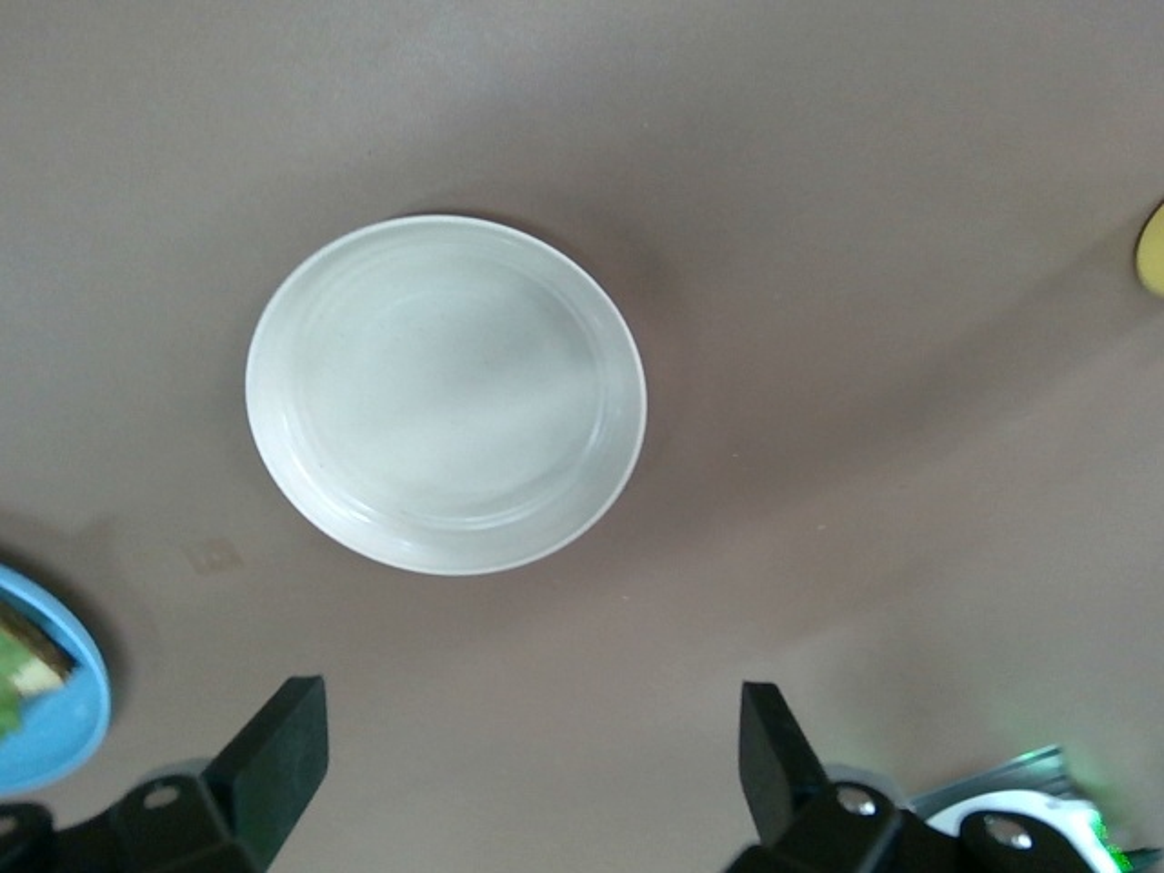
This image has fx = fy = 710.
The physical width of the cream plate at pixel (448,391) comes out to 20 centimetres.
